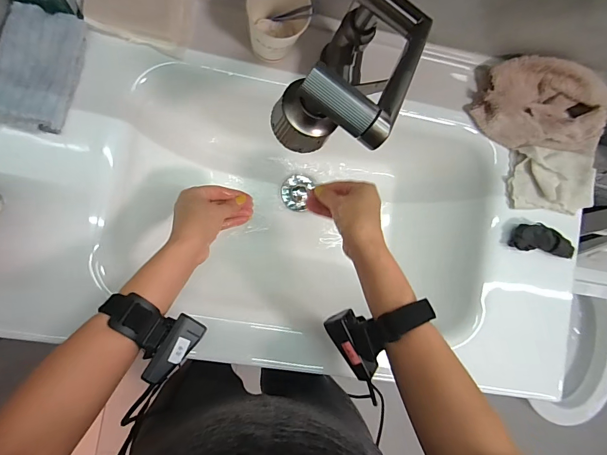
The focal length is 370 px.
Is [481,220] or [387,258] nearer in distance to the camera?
[387,258]

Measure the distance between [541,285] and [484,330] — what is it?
11.3 cm

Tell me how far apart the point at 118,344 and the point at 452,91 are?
0.547 meters

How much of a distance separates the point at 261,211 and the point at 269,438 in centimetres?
34.8

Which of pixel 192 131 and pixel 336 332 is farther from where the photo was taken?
pixel 192 131

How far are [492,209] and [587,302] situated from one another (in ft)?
2.758

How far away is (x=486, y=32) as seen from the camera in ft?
1.774

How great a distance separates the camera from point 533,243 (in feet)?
1.723

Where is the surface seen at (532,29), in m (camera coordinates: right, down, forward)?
(0.326, -0.284, 0.548)

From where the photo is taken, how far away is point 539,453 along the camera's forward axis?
1557 mm

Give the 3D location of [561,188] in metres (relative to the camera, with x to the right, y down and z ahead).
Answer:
(0.361, -0.055, 0.541)

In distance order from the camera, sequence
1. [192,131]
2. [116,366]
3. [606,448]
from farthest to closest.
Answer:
1. [606,448]
2. [192,131]
3. [116,366]

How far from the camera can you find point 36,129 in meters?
0.410

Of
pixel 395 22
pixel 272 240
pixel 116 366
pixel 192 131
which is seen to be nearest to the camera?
pixel 116 366

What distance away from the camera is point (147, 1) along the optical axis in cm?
43.6

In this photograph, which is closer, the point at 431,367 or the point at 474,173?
the point at 431,367

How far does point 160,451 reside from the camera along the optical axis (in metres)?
0.366

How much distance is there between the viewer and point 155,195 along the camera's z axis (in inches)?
20.30

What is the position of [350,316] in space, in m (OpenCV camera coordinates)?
(0.049, 0.097, 0.401)

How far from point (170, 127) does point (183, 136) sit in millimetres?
26

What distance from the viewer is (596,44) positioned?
0.555 m

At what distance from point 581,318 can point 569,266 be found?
78.7cm

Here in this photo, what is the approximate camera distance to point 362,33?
41.5 centimetres
